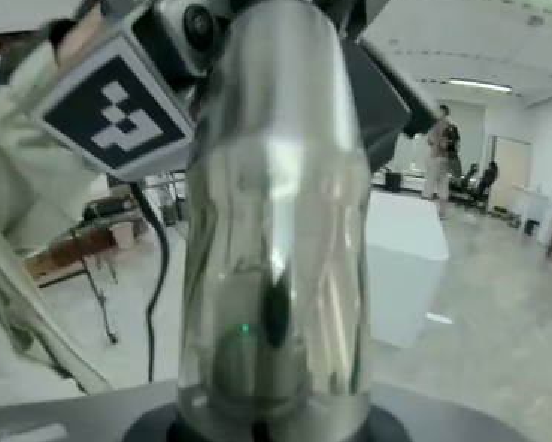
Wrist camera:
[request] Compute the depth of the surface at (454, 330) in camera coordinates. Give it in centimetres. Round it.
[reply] About 106 centimetres from the camera.
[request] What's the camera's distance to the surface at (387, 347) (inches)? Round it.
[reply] 40 inches, roughly.
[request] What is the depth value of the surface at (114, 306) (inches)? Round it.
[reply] 52 inches, roughly.
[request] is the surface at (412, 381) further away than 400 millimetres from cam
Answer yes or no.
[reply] Yes
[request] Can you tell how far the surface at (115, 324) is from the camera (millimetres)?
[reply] About 1165 millimetres.
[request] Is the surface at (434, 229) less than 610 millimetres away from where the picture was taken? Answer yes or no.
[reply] No
